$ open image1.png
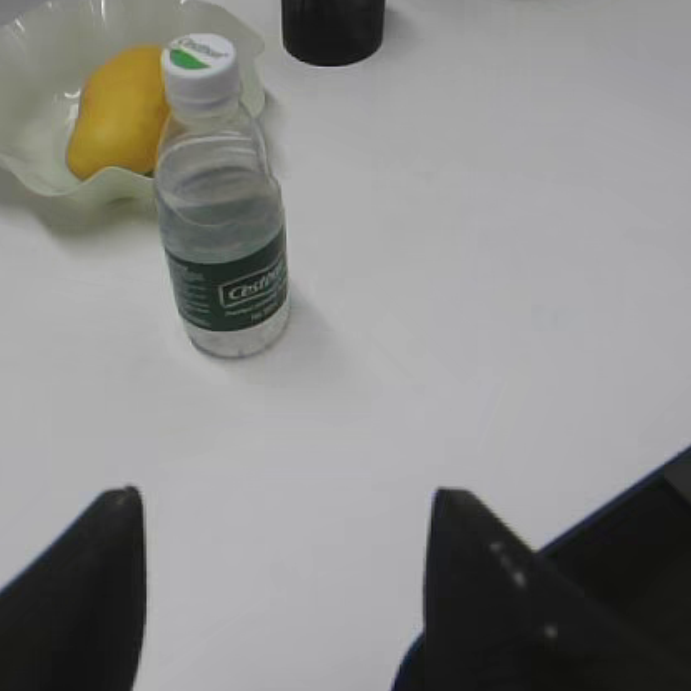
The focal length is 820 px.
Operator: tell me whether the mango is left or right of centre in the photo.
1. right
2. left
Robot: 2
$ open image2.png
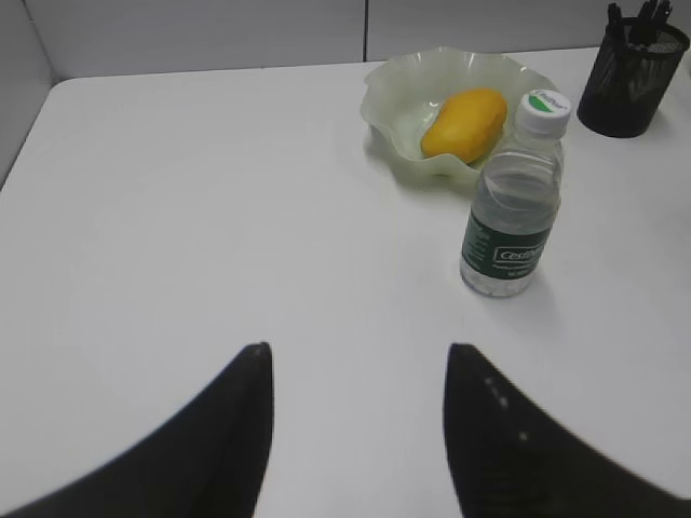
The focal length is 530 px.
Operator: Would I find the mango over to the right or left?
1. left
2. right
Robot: 2
